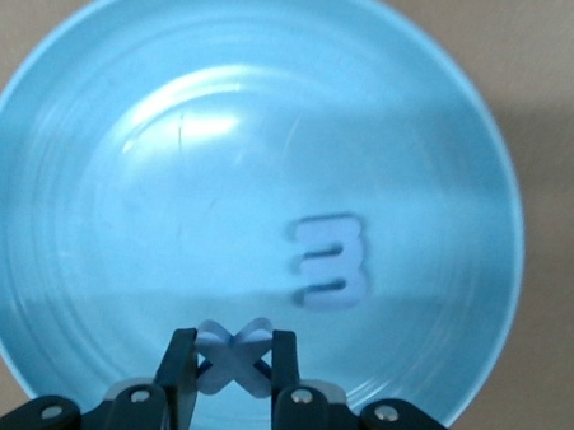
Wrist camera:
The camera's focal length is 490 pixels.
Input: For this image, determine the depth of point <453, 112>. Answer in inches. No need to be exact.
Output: Roughly 7 in.
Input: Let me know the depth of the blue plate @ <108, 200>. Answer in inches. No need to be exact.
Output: Roughly 8 in.
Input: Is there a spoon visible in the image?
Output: No, there is no spoon visible in the image.
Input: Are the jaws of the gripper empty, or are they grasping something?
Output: The jaws of the gripper are grasping an object.
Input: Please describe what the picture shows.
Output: The picture shows a black gripper holding an X-shaped piece over a round blue dish, in which another piece resembling a letter m or a number 3 lies, on a brownish surface.
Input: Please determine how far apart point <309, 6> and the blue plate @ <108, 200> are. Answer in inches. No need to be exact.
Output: Roughly 4 in.
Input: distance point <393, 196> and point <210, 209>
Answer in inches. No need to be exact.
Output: Roughly 3 in.
